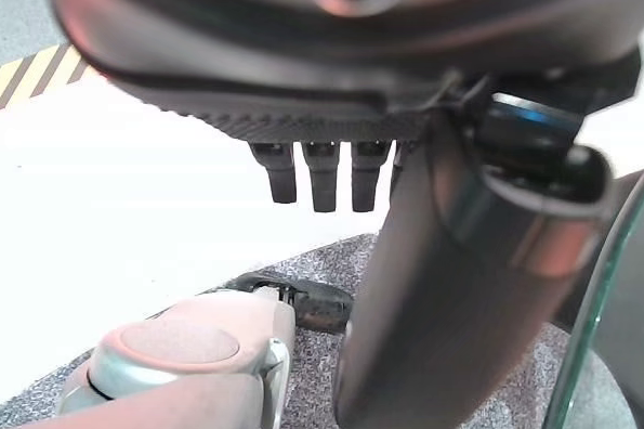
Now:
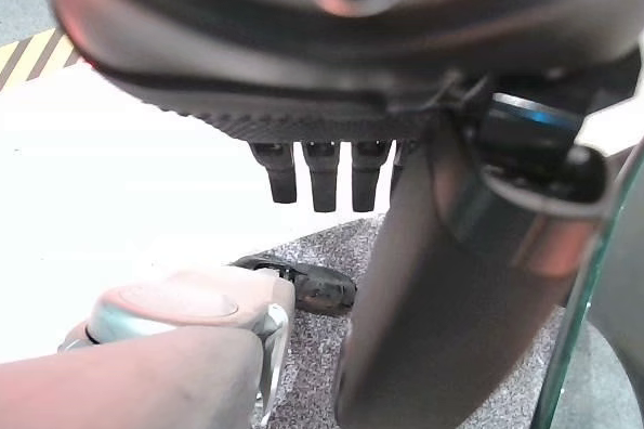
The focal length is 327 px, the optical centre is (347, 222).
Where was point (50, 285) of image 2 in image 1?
[51, 302]
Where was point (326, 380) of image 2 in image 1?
[325, 399]
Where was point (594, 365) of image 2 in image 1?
[597, 384]
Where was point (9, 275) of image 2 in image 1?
[11, 292]
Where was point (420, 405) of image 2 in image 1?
on the gripper
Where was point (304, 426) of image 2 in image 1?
out of view
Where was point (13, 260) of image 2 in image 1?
[15, 277]
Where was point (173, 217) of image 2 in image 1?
[174, 233]
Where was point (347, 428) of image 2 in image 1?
on the gripper
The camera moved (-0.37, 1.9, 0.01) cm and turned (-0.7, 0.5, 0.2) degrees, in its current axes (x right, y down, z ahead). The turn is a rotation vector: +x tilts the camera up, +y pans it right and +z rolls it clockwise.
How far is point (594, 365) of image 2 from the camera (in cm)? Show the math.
Same point in image 1: (597, 384)
Lens distortion: small
With the camera's turn undone = (597, 384) rotated by (0.7, -0.5, -0.2) degrees = (592, 377)
Parallax in y = 377 − 365 = 12 px
Pixels from centre = 377 − 222 = 155 px
Depth = (focal length × move down − pixels from centre × move ahead) ÷ parallax = (327 × 1.9 − 155 × 0.01) ÷ 12 = (621.3 − 1.55) ÷ 12 = 619.75 ÷ 12 = 51.6 cm
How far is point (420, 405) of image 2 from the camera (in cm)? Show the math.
Same point in image 1: it moves with the camera, so can't triangulate
Depth by eye ≈ 7.3 cm
